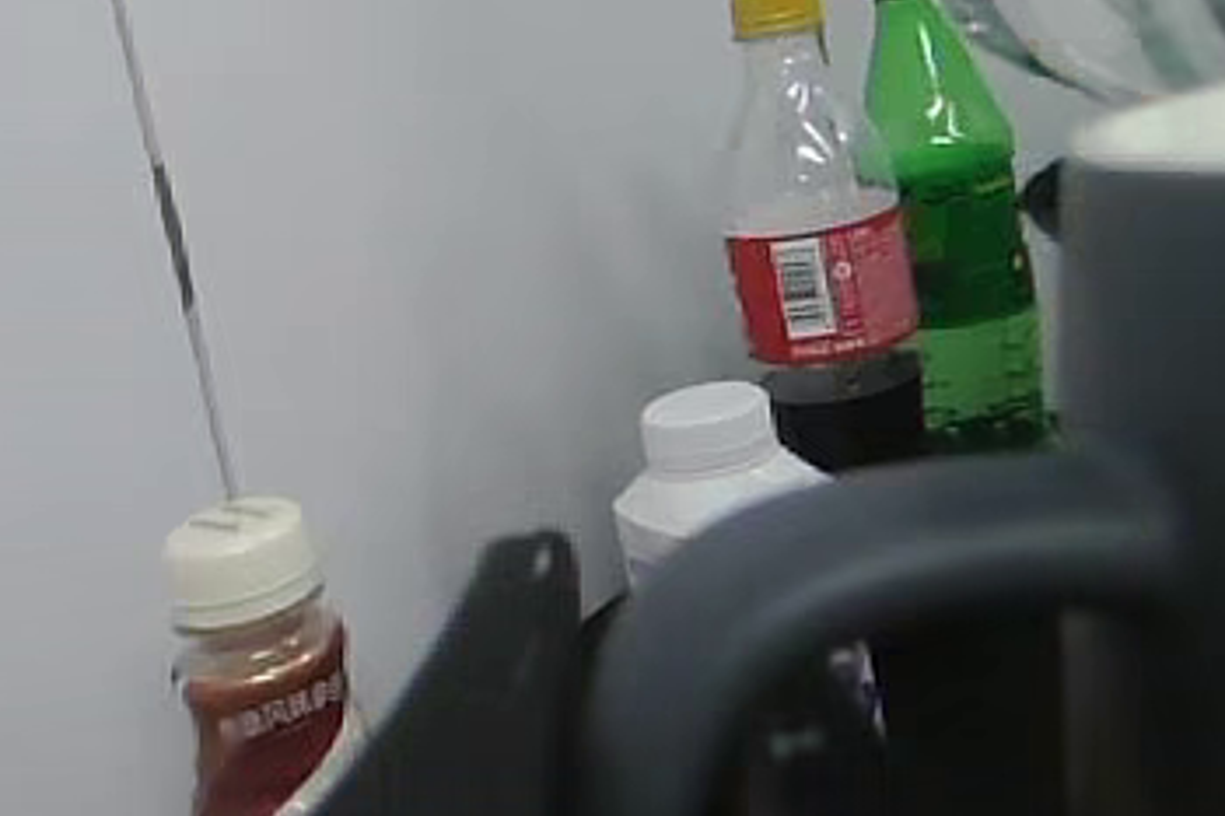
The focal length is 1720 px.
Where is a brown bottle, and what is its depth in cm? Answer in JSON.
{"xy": [257, 688], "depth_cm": 35.5}
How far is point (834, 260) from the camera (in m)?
0.574
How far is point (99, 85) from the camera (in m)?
0.528
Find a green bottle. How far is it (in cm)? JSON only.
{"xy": [950, 197], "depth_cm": 64.1}
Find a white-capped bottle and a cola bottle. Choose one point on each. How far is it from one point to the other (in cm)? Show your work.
White-capped bottle: at (705, 478), depth ≈ 50.3 cm
Cola bottle: at (824, 267), depth ≈ 57.4 cm
Gap across the image ≈ 7.4 cm
Depth gap = 57.4 - 50.3 = 7.1 cm
Straight-line distance = √(gap across the image² + depth gap²) = √(7.4² + 7.1²) = 10.3 cm
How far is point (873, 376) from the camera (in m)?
0.583
